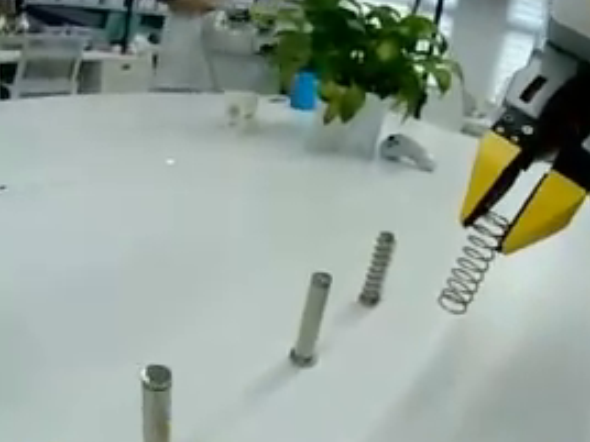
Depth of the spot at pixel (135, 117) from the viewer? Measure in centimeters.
89 cm
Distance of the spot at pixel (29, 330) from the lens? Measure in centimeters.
24 cm
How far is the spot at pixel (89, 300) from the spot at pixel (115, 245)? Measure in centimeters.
9 cm
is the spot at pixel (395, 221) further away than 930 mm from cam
no
